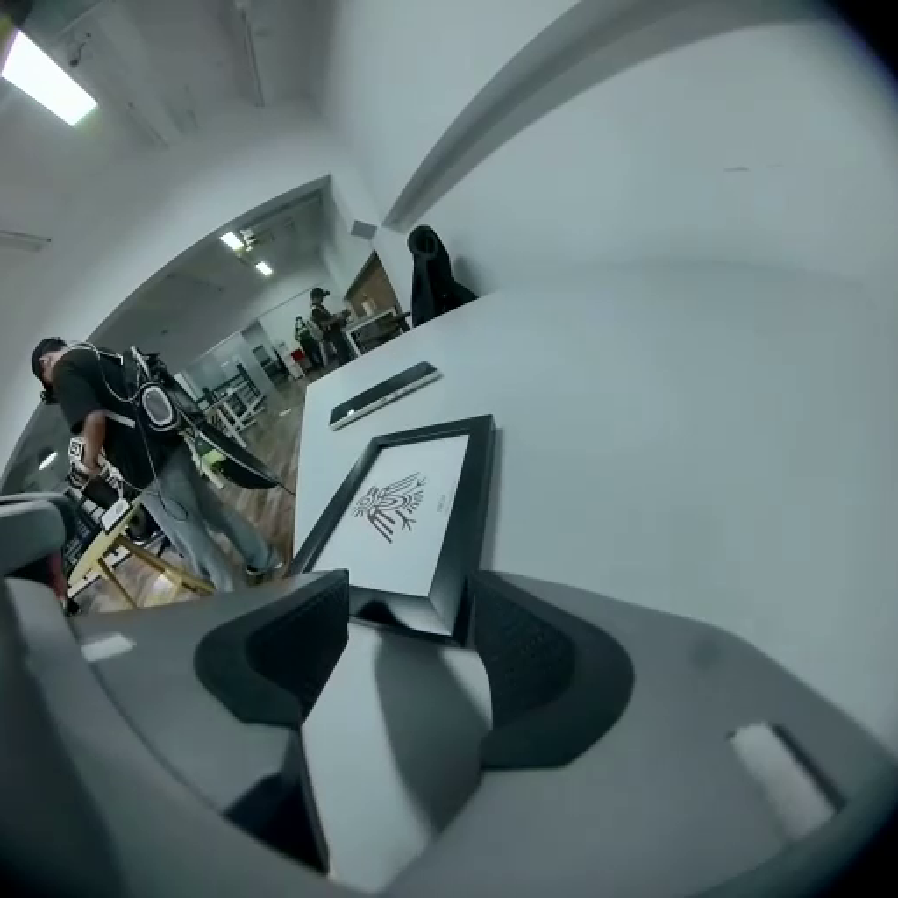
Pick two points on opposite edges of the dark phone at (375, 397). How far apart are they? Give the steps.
True size ≈ 15.4 cm
Edge pixels: (331, 420), (436, 367)
Size in the image = √((436 − 331)² + (420 − 367)²) = 118 px
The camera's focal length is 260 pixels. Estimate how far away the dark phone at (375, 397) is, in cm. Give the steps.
Distance = focal length × true size ÷ size in the image = 260 × 15.4 ÷ 118 = 33.9 cm
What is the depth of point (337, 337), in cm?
415.8
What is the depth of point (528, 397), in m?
0.205
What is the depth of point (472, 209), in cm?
113.1
